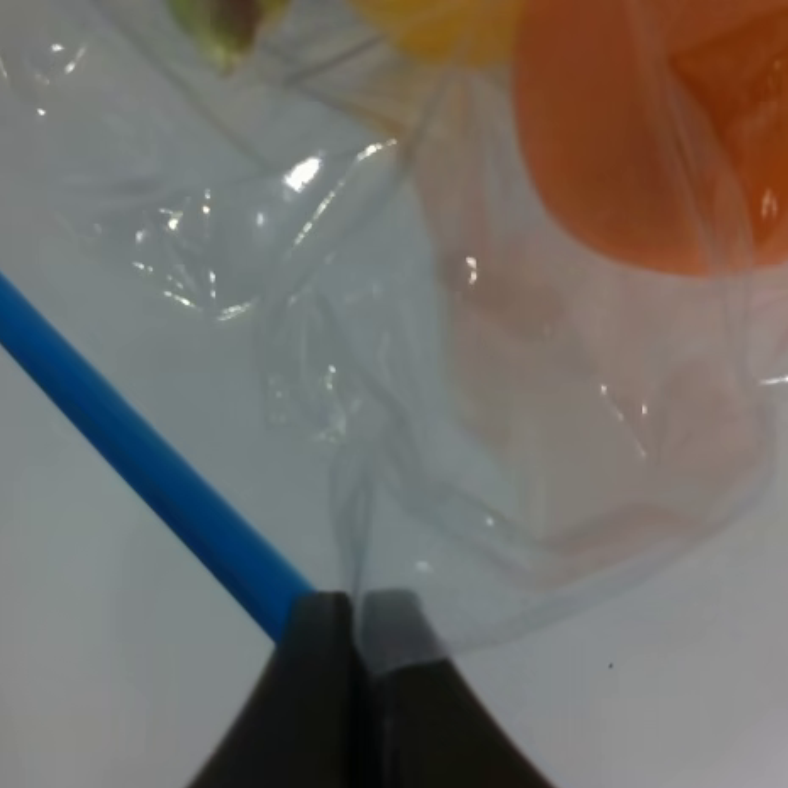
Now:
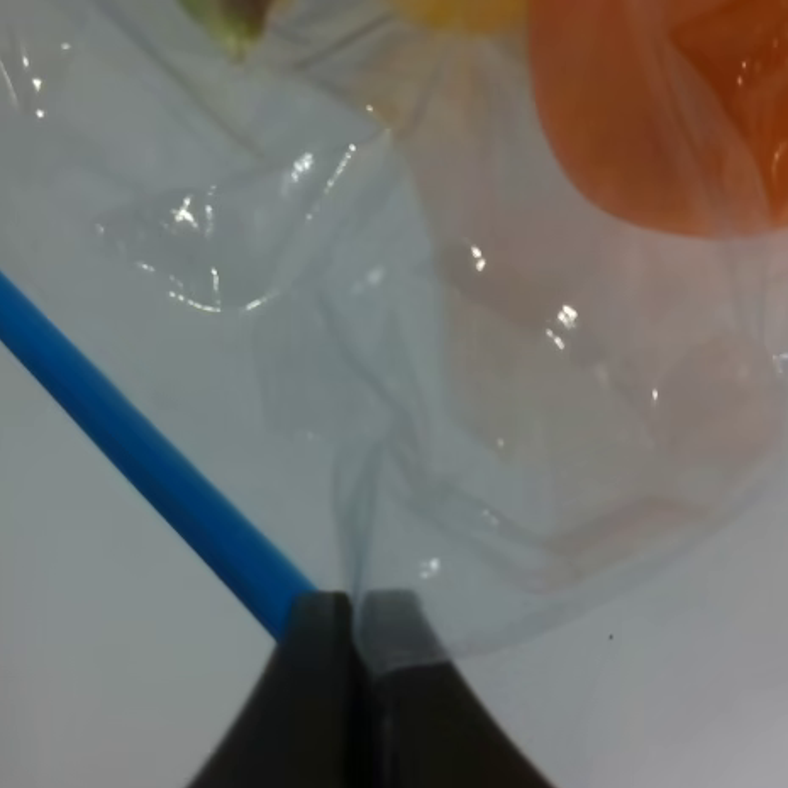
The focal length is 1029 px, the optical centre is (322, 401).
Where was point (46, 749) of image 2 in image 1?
[51, 775]
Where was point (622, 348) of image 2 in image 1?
[623, 369]
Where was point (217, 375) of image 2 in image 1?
[221, 398]
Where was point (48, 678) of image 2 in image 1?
[53, 703]
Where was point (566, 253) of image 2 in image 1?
[566, 275]
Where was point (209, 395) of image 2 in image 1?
[212, 419]
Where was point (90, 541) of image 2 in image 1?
[95, 565]
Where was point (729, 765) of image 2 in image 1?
[736, 786]
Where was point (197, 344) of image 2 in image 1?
[200, 368]
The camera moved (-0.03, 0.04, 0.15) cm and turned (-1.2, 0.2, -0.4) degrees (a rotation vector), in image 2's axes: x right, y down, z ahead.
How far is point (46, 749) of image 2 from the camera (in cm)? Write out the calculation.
Match in image 1: (51, 775)
Lens distortion: small
Without the rotation = (51, 775) rotated by (1.2, -0.2, 0.4) degrees = (47, 749)
Shift in x = 47 - 46 = 1 px, too small to triangulate
Depth: about 31.6 cm
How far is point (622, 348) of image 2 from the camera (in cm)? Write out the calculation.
Match in image 1: (623, 369)
Lens distortion: small
Without the rotation = (623, 369) rotated by (1.2, -0.2, 0.4) degrees = (620, 350)
Shift in x = 620 - 622 = -2 px, too small to triangulate
Depth: about 24.4 cm
